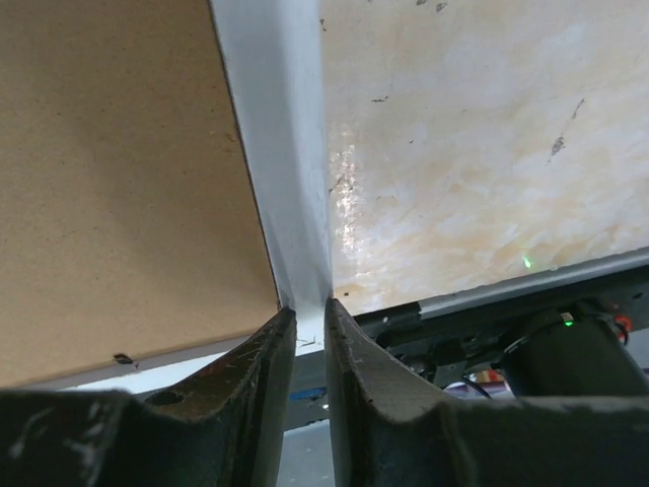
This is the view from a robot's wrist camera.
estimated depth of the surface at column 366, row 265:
178 mm
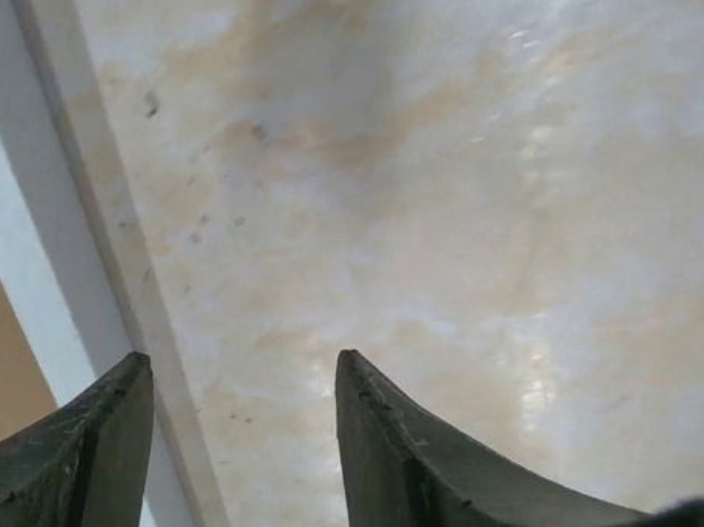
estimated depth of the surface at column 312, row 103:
168 mm
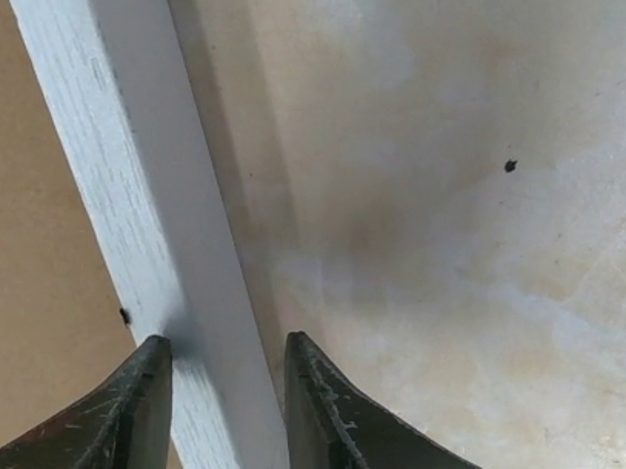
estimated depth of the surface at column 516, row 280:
141 mm
